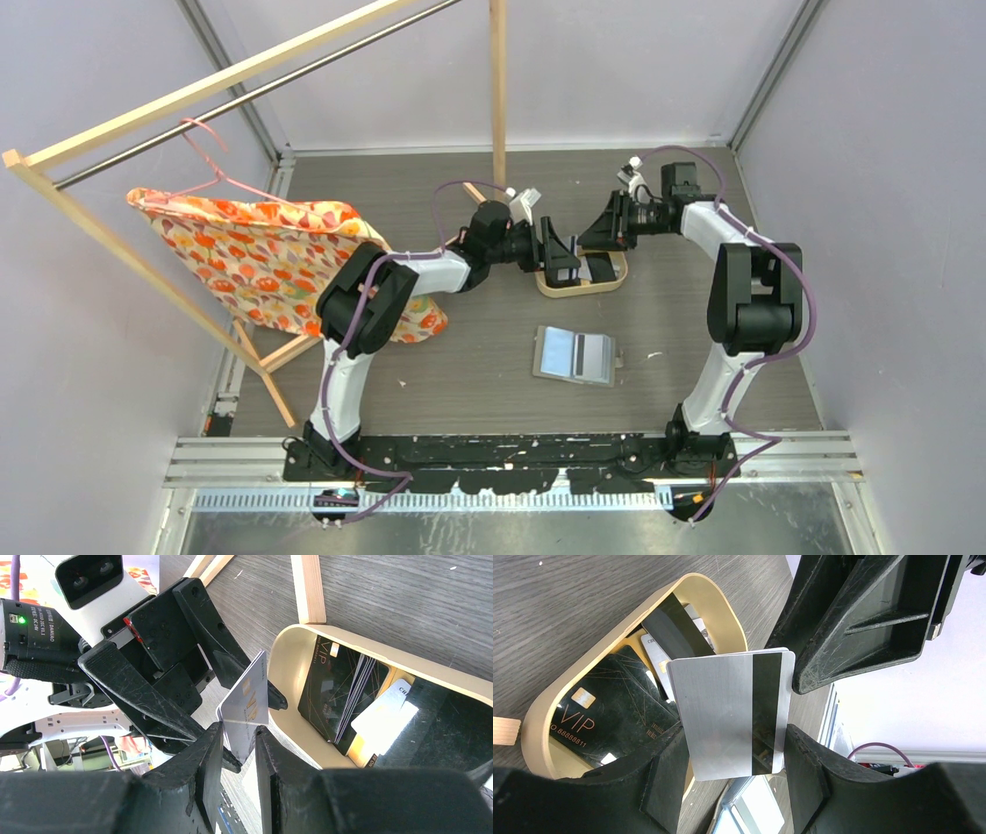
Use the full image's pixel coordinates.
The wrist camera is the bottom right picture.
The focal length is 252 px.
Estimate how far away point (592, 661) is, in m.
0.127
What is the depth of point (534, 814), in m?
0.039
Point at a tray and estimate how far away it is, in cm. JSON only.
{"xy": [719, 601], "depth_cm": 22.8}
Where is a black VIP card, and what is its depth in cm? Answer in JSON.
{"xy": [603, 712], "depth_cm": 15.7}
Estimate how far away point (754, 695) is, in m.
0.117
